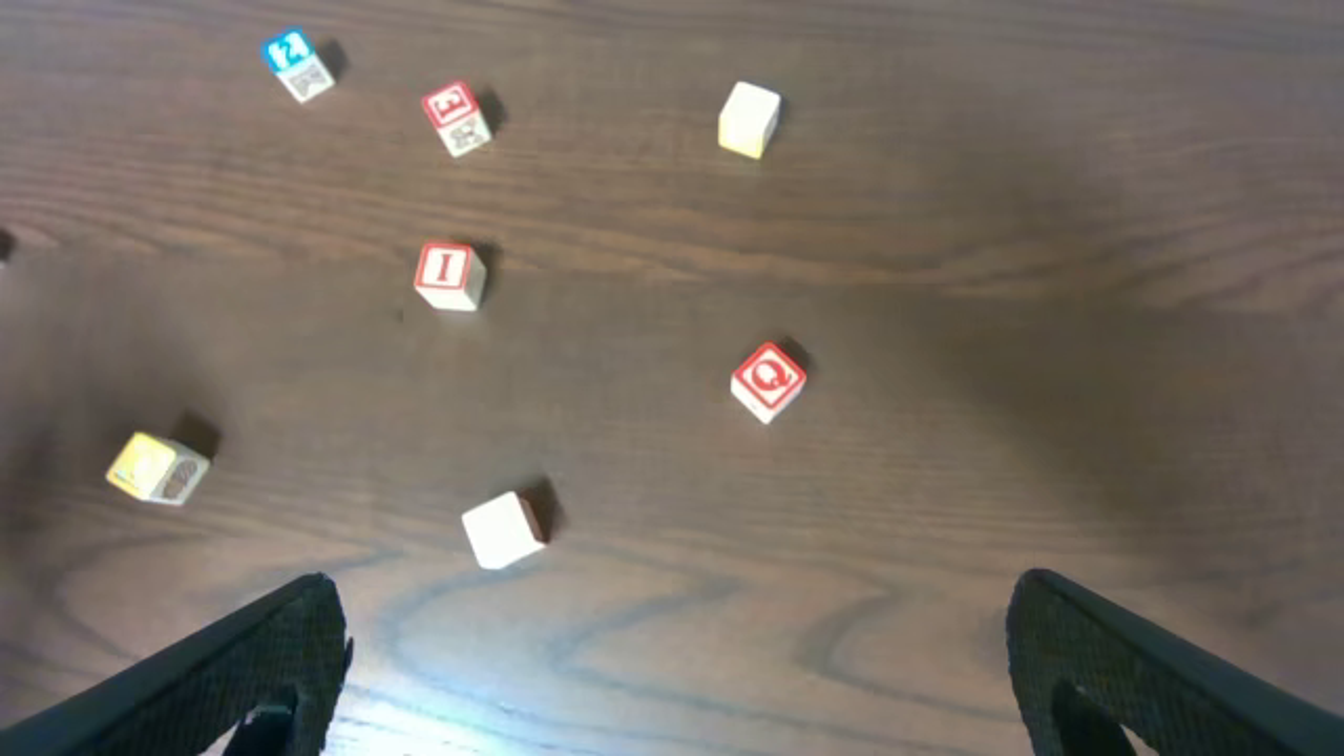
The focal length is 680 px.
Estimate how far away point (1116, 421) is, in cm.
38.6
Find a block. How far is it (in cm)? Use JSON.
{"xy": [767, 379], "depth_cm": 37.6}
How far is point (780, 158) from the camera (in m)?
0.450
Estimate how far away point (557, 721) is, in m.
0.358
